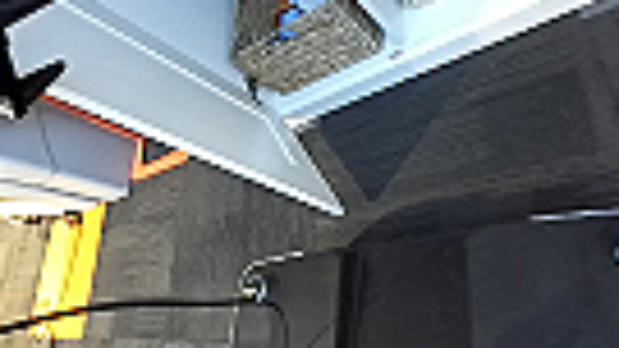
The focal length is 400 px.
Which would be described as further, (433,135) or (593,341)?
(433,135)

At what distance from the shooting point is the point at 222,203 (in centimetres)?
126.3

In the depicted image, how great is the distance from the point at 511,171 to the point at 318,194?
0.375 meters

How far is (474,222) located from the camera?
31.79 inches

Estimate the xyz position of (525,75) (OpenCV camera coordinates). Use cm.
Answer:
(42.4, -19.5, 84.0)

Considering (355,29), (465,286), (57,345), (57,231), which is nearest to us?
(465,286)

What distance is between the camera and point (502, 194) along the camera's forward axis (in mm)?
793

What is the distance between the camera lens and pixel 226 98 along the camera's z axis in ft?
3.007

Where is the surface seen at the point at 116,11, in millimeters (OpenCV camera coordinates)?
(-398, -337, 802)

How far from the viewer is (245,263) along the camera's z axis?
44.20 inches

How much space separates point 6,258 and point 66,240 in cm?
95.7

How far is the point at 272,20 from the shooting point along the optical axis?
1136mm

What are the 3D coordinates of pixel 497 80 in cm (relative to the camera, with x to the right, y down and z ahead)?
(38.4, -19.3, 86.9)

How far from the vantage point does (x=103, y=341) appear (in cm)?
143.6

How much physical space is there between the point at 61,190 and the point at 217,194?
0.835m

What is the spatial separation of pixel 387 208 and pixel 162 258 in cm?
85.7

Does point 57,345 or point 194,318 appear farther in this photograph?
point 57,345

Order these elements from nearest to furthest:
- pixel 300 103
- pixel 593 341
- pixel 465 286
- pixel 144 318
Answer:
pixel 593 341 → pixel 465 286 → pixel 300 103 → pixel 144 318

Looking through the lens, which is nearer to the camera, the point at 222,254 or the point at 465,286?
the point at 465,286

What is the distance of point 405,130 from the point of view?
96.4cm

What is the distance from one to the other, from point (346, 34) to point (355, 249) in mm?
489

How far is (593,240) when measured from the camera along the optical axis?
1.479 ft

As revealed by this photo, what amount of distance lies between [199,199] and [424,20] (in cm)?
87.0
